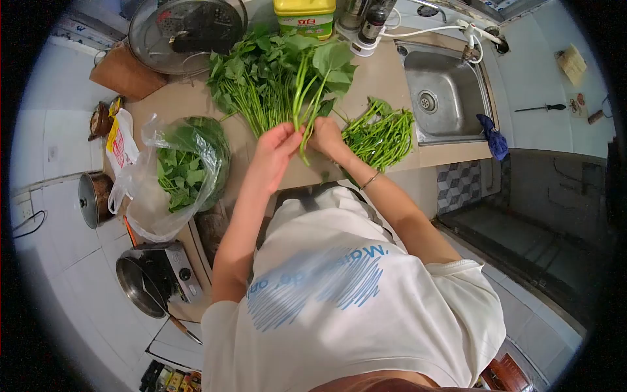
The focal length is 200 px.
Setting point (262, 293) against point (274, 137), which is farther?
point (274, 137)

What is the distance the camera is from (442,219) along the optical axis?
1.35 meters

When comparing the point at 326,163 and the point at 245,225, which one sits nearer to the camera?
the point at 245,225

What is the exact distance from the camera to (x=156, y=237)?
12.26 inches

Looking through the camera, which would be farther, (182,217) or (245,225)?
(182,217)

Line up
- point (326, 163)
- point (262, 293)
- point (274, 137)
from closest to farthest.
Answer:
1. point (262, 293)
2. point (274, 137)
3. point (326, 163)

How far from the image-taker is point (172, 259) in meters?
0.65

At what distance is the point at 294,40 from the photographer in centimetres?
30.2

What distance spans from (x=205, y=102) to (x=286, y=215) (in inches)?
17.13

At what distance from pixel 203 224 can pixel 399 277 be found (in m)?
1.07

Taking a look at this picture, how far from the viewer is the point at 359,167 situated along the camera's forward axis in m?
0.42

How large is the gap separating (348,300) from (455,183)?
1758mm

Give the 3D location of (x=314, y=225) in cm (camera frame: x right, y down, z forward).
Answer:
(-0.2, 6.3, 33.8)

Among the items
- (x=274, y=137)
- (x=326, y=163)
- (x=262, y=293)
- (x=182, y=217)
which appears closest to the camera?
(x=262, y=293)

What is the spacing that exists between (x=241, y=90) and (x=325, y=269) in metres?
0.47

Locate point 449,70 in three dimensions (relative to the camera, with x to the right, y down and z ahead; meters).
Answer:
(0.616, -0.542, 0.654)

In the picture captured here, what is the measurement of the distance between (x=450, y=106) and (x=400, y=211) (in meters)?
0.70

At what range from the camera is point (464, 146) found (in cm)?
78.0

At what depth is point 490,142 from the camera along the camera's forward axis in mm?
540

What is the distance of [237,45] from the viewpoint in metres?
0.39

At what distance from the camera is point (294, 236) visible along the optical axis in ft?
1.08

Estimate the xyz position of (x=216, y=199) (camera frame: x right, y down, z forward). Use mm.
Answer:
(-273, 31, 501)

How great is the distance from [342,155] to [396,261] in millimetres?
263
